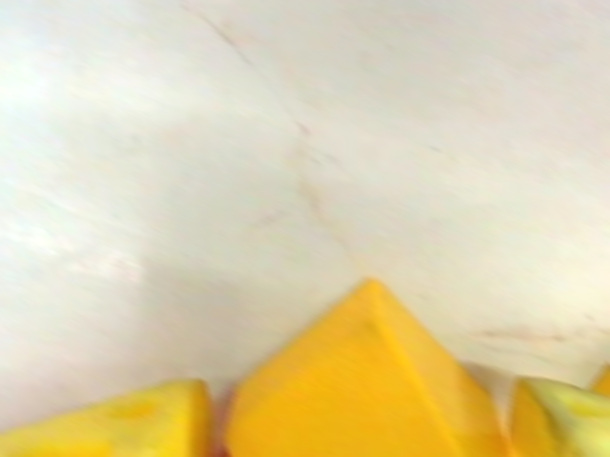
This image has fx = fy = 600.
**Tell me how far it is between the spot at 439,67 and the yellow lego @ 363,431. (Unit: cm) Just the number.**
5.2

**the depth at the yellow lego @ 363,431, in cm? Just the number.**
7.9

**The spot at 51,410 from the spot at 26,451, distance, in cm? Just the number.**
3.8

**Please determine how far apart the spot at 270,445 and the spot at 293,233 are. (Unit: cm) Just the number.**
3.1

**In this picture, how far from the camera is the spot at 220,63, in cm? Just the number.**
8.7

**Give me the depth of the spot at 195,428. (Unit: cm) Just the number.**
9.1

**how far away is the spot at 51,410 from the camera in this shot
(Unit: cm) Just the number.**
11.1

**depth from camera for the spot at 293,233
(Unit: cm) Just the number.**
9.5

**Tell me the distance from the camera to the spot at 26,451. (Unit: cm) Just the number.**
7.5

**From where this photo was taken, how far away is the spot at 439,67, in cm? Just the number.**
8.5

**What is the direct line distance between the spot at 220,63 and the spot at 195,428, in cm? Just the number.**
5.4

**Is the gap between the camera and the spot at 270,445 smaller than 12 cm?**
Yes.

